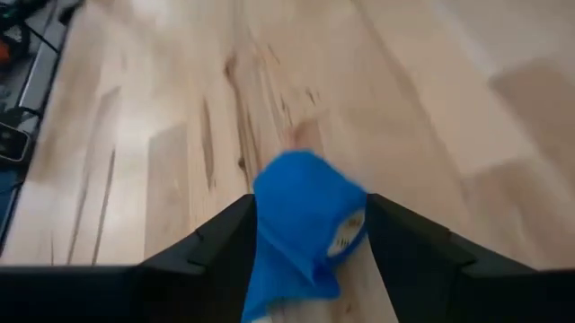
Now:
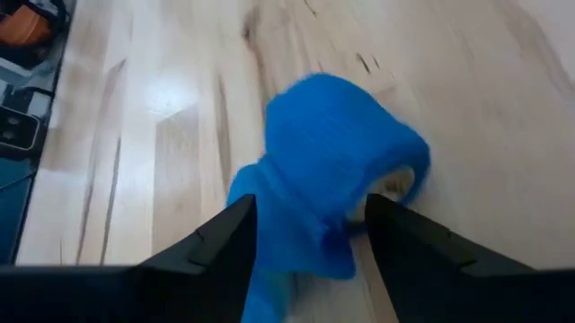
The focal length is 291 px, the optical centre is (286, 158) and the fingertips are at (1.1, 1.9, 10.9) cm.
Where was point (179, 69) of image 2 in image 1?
[170, 95]
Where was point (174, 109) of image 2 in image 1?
[165, 127]
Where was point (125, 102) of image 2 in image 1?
[119, 121]
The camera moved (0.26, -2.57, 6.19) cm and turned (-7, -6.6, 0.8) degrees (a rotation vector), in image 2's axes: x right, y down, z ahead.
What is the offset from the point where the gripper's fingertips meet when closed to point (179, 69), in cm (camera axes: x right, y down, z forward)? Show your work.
Match in image 1: (170, 95)
Lens distortion: small
Without the rotation = (170, 95) rotated by (7, 6.6, -0.8) degrees = (203, 61)
Shift in x = 203 - 179 = 24 px
Pixels from centre = 203 - 286 = -83 px
Depth = (focal length · move right - pixels from centre · move ahead) / shift = (291 · 0.26 - (-83) · 6.19) / 24 = (75.66 - (-513.77)) / 24 = 589.43 / 24 = 24.6 cm
Right of the camera = (x - centre x) · depth / focal length = (179 - 286) · 24.6 / 291 = -9.0 cm
Down from the camera = (y - centre y) · depth / focal length = (69 - 158) · 24.6 / 291 = -7.5 cm
Offset = (right, down, depth) - fingertips = (-9.0, -7.5, 24.6) - (1.1, 1.9, 10.9) = (-10.1, -9.4, 13.7) cm
Is that point where the fingertips would close? no
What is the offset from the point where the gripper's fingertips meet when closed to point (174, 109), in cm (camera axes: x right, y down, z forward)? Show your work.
Match in image 1: (165, 127)
Lens distortion: small
Without the rotation = (165, 127) rotated by (7, 6.6, -0.8) degrees = (200, 94)
Shift in x = 200 - 174 = 26 px
Pixels from centre = 200 - 286 = -86 px
Depth = (focal length · move right - pixels from centre · move ahead) / shift = (291 · 0.26 - (-86) · 6.19) / 26 = (75.66 - (-532.34)) / 26 = 608 / 26 = 23.4 cm
Right of the camera = (x - centre x) · depth / focal length = (174 - 286) · 23.4 / 291 = -9.0 cm
Down from the camera = (y - centre y) · depth / focal length = (109 - 158) · 23.4 / 291 = -3.9 cm
Offset = (right, down, depth) - fingertips = (-9.0, -3.9, 23.4) - (1.1, 1.9, 10.9) = (-10.1, -5.8, 12.5) cm
Is that point where the fingertips would close? no
